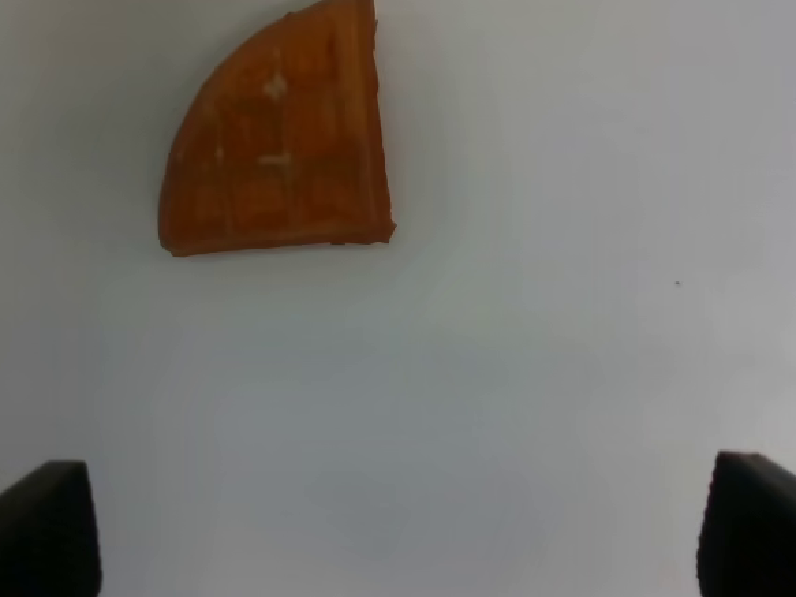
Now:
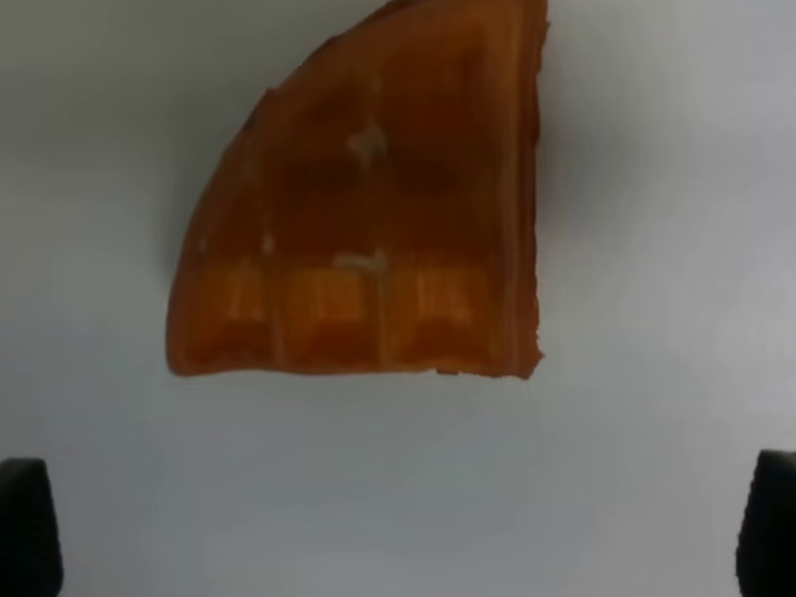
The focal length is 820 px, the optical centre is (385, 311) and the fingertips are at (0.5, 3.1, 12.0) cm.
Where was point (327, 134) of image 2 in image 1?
[251, 84]
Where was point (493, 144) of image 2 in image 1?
[348, 84]
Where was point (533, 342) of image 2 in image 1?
[388, 215]
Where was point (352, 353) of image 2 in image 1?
[274, 220]
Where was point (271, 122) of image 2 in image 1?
[220, 79]
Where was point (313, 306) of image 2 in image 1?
[248, 192]
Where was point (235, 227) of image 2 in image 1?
[200, 144]
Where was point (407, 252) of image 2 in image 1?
[302, 151]
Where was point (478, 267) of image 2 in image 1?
[345, 157]
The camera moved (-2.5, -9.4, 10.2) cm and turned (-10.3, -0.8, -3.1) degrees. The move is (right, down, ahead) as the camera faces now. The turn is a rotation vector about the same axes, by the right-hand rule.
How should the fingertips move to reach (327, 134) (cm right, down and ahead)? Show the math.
Match in image 1: (251, 84)
Lens distortion: small
With the camera's turn undone = (251, 84) rotated by (10.3, 0.8, 3.1) degrees = (271, -92)
Parallax in y = -92 - 134 = -226 px
Pixels from centre = -92 - 311 = -403 px
Depth = (focal length × move down - pixels from centre × move ahead) / parallax = (820 × (-9.4) - (-403) × 10.2) / (-226) = (-7708 - (-4110.6)) / (-226) = -3597.4 / (-226) = 15.9 cm
Right of the camera = (x - centre x) × depth / focal length = (327 - 385) × 15.9 / 820 = -1.1 cm
Down from the camera = (y - centre y) × depth / focal length = (134 - 311) × 15.9 / 820 = -3.4 cm
Offset = (right, down, depth) - fingertips = (-1.1, -3.4, 15.9) - (0.5, 3.1, 12.0) = (-1.6, -6.5, 3.9) cm
Between the fingers? no
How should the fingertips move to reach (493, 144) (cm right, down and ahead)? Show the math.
Match in image 1: (348, 84)
Lens distortion: small
With the camera's turn undone = (348, 84) rotated by (10.3, 0.8, 3.1) degrees = (375, -86)
Parallax in y = -86 - 144 = -230 px
Pixels from centre = -86 - 311 = -397 px
Depth = (focal length × move down - pixels from centre × move ahead) / parallax = (820 × (-9.4) - (-397) × 10.2) / (-230) = (-7708 - (-4049.4)) / (-230) = -3658.6 / (-230) = 15.9 cm
Right of the camera = (x - centre x) × depth / focal length = (493 - 385) × 15.9 / 820 = 2.1 cm
Down from the camera = (y - centre y) × depth / focal length = (144 - 311) × 15.9 / 820 = -3.2 cm
Offset = (right, down, depth) - fingertips = (2.1, -3.2, 15.9) - (0.5, 3.1, 12.0) = (1.6, -6.3, 3.9) cm
Between the fingers? no
